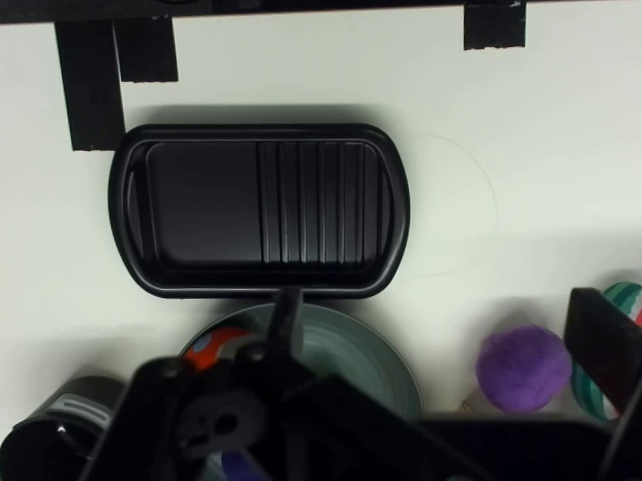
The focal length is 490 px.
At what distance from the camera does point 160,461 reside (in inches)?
3.31

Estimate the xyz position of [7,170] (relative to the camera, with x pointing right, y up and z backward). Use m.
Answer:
(-0.288, 0.064, -0.463)

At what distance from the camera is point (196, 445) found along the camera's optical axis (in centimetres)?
10.9

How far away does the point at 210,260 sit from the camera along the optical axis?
1.526 feet

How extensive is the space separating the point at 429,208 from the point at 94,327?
35.0 centimetres

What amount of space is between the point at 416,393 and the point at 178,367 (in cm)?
36.8

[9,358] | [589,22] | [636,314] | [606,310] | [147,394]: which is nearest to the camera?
[147,394]

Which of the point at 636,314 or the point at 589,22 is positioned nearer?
the point at 589,22

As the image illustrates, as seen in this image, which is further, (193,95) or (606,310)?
(193,95)

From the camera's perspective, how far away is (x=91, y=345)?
1.656 feet

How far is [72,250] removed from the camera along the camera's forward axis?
1.572 ft

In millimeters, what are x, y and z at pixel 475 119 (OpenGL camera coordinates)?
(133, 104, -418)

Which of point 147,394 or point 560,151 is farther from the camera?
point 560,151

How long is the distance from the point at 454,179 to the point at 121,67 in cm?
30.5

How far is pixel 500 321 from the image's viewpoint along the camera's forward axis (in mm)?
464

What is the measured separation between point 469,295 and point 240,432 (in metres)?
0.378

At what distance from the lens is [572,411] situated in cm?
48.1

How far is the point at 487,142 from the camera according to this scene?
422 millimetres

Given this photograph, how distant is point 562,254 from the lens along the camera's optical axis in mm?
443

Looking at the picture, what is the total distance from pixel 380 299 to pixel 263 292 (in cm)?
11.0

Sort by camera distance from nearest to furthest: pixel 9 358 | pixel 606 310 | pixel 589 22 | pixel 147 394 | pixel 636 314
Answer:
pixel 147 394 → pixel 606 310 → pixel 589 22 → pixel 636 314 → pixel 9 358

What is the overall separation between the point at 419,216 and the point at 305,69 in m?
0.163

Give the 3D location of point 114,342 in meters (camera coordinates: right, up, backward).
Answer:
(-0.207, -0.103, -0.502)
